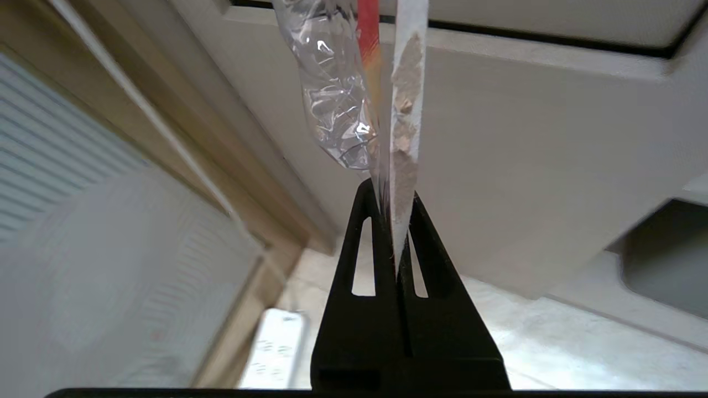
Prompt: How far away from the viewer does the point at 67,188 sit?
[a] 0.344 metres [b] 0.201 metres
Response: a

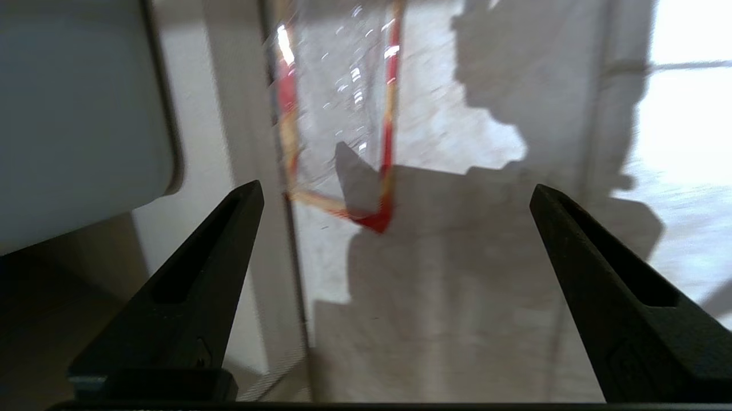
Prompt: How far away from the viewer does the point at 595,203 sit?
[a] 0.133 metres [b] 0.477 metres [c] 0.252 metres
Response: a

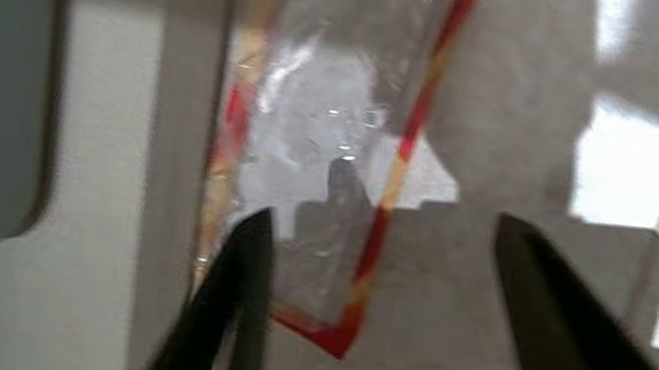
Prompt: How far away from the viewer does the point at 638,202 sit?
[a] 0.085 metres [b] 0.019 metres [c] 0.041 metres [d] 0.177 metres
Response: d

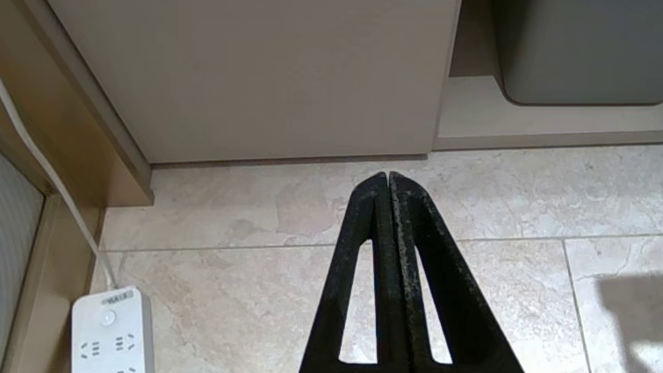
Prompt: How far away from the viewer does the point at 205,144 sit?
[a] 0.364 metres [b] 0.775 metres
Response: b

